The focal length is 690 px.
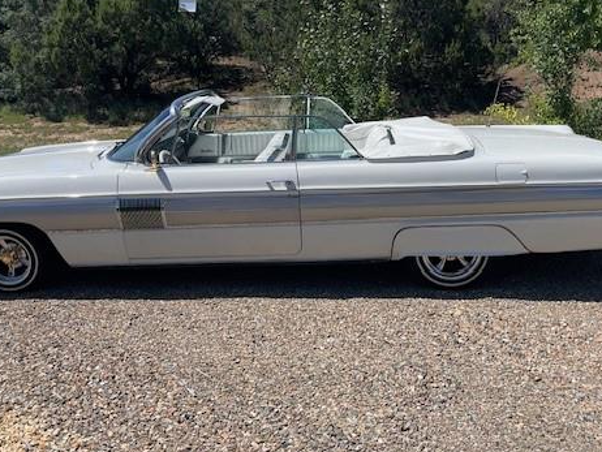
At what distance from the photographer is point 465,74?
93.9ft

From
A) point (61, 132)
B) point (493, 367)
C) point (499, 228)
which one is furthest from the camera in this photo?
point (61, 132)

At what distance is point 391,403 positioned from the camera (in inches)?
136

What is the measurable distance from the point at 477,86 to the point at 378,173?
2628 centimetres

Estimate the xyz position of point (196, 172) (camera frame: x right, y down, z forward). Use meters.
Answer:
(-0.74, -0.37, 4.82)

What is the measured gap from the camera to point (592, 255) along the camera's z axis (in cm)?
567

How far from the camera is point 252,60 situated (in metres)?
32.6

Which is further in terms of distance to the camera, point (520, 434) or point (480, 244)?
point (480, 244)

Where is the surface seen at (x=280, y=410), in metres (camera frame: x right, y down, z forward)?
(-0.10, 0.91, 3.41)

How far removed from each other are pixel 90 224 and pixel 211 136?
1.27m

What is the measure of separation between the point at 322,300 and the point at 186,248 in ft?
3.35

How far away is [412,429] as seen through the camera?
323cm

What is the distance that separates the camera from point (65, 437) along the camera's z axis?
324 centimetres

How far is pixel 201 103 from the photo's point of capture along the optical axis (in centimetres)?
537

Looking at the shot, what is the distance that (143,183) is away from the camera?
480 centimetres

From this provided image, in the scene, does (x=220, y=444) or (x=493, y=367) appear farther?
(x=493, y=367)

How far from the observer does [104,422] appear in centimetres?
335

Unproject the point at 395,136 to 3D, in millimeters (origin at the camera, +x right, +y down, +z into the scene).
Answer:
(726, -691, 5288)

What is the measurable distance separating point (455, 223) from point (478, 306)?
579mm

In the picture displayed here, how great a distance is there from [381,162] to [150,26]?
1038 inches

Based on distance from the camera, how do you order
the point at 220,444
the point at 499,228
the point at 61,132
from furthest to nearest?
1. the point at 61,132
2. the point at 499,228
3. the point at 220,444

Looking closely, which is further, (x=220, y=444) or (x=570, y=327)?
(x=570, y=327)

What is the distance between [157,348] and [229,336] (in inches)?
17.6
